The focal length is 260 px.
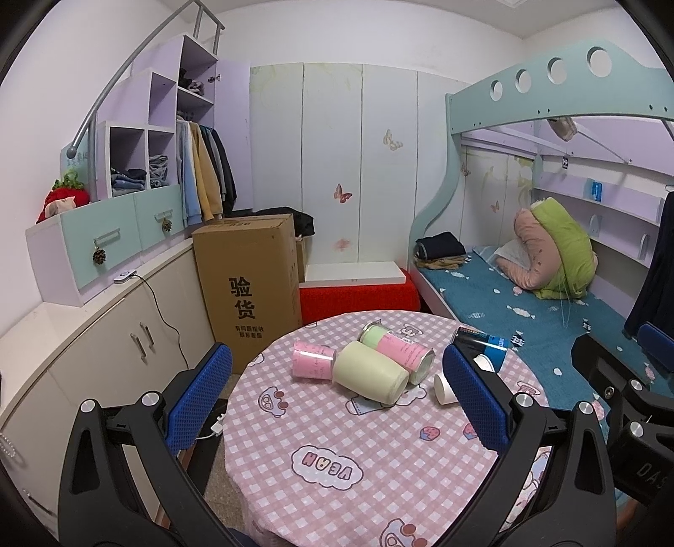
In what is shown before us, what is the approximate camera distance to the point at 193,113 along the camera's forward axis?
1.32m

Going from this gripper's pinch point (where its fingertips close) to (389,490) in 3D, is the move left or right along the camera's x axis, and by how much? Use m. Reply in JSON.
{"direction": "right", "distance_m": 0.064}

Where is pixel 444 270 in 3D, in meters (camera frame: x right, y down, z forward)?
(0.698, -0.001, 1.593)

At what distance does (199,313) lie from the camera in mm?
1129

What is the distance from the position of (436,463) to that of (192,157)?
1.44 metres

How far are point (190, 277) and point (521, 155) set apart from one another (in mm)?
2445

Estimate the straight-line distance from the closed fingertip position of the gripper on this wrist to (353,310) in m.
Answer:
1.46

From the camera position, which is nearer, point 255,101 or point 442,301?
point 442,301

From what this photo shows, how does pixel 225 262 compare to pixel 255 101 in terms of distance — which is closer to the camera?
pixel 225 262

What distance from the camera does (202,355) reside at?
1.12m

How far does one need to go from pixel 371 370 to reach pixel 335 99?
1.69 meters

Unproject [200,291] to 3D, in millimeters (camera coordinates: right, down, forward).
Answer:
(-676, 101, 1147)

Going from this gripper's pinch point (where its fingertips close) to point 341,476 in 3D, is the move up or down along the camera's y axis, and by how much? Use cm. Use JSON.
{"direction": "down", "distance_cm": 22.8}

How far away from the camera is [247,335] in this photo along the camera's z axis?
123.8 cm

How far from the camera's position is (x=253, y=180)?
1.62 m

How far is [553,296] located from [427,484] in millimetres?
1456

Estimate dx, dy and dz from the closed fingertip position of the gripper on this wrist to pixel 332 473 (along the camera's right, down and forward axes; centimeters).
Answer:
(-0.6, 22.7, 12.8)

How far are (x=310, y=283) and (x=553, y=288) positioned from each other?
150.1 cm

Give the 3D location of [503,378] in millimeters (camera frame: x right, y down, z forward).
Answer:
(311, 203, 383)

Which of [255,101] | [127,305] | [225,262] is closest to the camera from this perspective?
[127,305]

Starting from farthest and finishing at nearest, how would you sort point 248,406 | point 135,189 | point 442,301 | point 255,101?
point 255,101 > point 442,301 > point 135,189 > point 248,406

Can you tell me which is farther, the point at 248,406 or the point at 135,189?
the point at 135,189

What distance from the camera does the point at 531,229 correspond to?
1.27 metres

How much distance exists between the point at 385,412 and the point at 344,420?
0.07 meters

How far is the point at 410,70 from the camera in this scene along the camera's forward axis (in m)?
1.37

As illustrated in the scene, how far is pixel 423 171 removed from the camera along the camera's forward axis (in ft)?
5.45

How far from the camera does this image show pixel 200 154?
1122 millimetres
